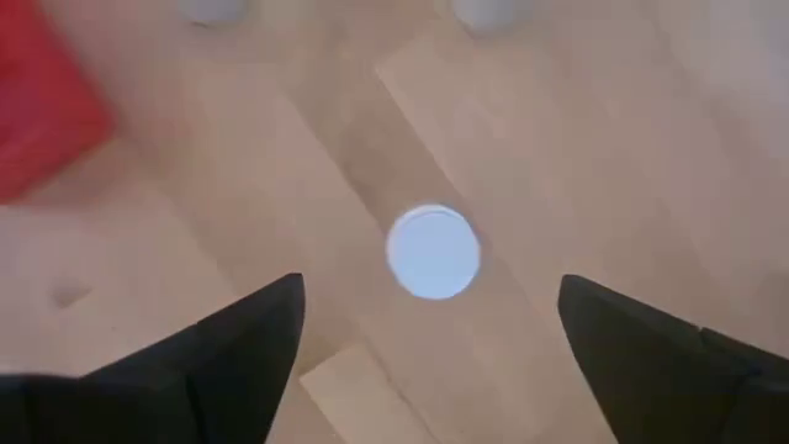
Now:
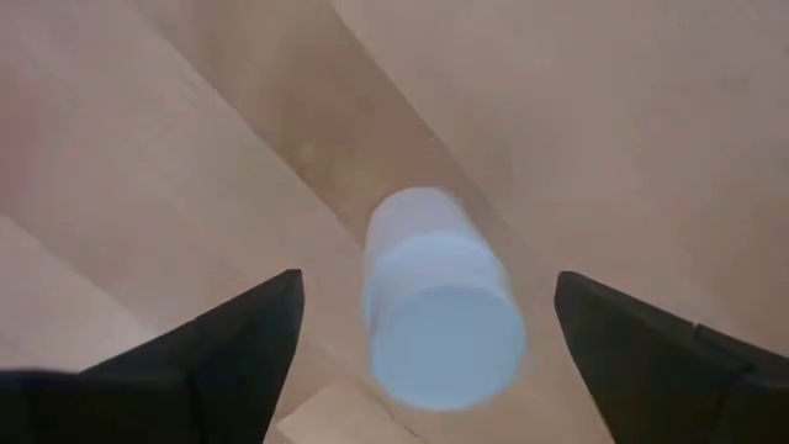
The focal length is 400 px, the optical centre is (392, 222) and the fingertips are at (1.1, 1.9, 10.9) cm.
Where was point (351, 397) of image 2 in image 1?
[361, 359]
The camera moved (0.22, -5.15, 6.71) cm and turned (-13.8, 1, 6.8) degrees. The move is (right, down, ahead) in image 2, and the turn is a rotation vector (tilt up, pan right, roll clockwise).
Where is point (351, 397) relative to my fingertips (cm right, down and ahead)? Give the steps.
Match in image 1: (361, 359)
Lens distortion: small
Without the rotation = (361, 359) rotated by (13.8, -1, -6.8) degrees = (366, 261)
Parallax in y = 261 - 397 = -136 px
Pixels from centre = 261 - 222 = 39 px
Depth = (focal length * move down - pixels from centre * move ahead) / parallax = (400 * (-5.15) - 39 * 6.71) / (-136) = (-2060 - 261.69) / (-136) = -2321.69 / (-136) = 17.1 cm
Right of the camera = (x - centre x) * depth / focal length = (351 - 392) * 17.1 / 400 = -1.8 cm
Down from the camera = (y - centre y) * depth / focal length = (397 - 222) * 17.1 / 400 = 7.5 cm
Offset = (right, down, depth) - fingertips = (-1.8, 7.5, 17.1) - (1.1, 1.9, 10.9) = (-2.9, 5.6, 6.2) cm
Would the fingertips close on that exact spot? no
